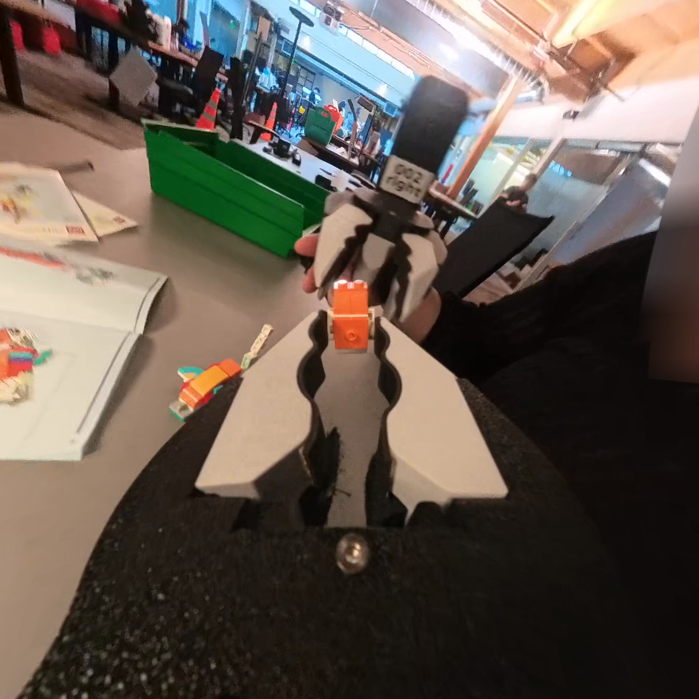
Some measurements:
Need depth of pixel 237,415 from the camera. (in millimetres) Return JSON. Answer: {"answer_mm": 81}
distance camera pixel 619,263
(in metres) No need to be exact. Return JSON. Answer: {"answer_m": 0.28}
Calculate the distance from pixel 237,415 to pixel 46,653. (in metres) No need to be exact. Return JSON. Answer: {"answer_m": 0.17}
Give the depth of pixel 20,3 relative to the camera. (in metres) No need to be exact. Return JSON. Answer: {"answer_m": 1.88}
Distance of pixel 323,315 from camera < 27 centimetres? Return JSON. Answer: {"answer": true}
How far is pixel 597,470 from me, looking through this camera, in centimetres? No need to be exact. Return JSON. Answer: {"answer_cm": 19}
